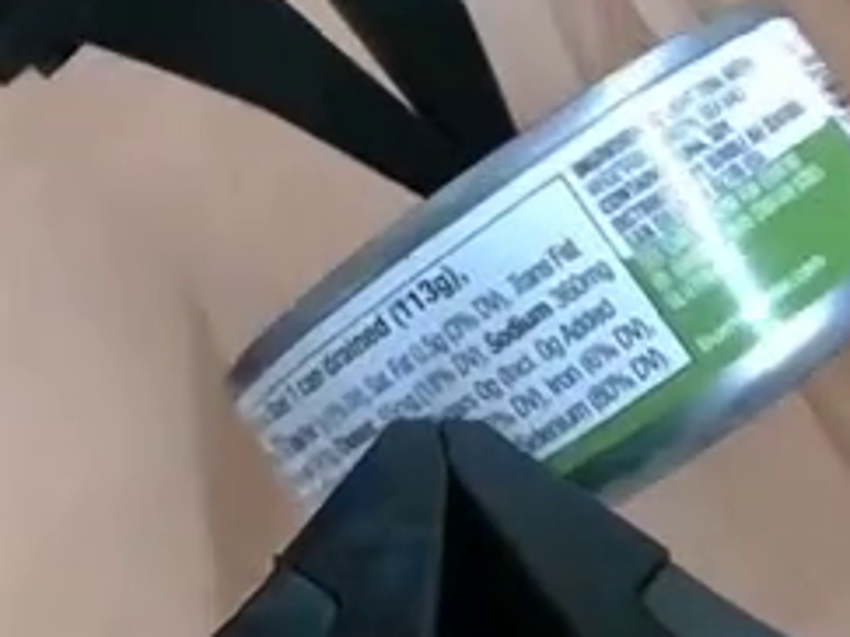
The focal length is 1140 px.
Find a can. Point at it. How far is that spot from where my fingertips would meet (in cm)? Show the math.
Where the fingertips would meet: at (453, 468), depth ≈ 10.9 cm
Can: at (613, 292), depth ≈ 10.7 cm
Ahead = object depth - fingertip depth = 10.7 - 10.9 = -0.2 cm
Right of the fingertips ≈ 1.5 cm
Down from the fingertips ≈ -1.7 cm
Straight-line distance = √(ahead² + right² + down²) = √((-0.2)² + 1.5² + (-1.7)²) = 2.3 cm
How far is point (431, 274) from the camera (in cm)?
10.9
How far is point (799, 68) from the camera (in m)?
0.119
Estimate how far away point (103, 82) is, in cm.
27.6
